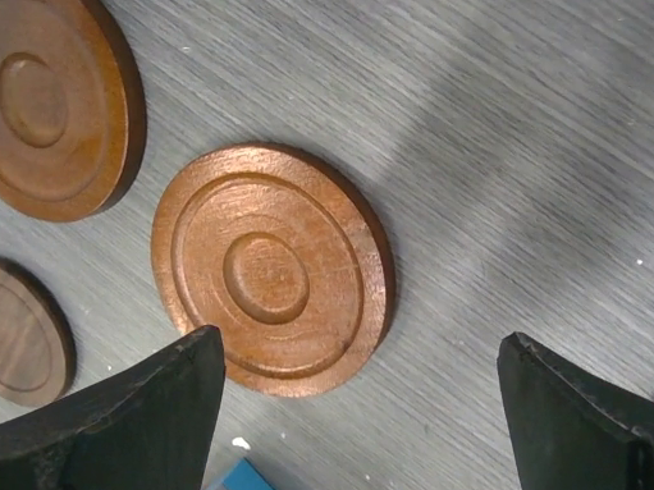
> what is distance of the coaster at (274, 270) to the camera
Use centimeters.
about 23.2 centimeters
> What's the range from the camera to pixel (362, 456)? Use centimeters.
about 24.9 centimeters
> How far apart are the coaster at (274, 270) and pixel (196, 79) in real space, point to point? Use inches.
about 3.2 inches
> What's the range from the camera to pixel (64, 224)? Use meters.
about 0.282 meters
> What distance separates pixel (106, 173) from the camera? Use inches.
about 9.7 inches
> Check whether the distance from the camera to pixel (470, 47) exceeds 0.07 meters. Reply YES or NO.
YES
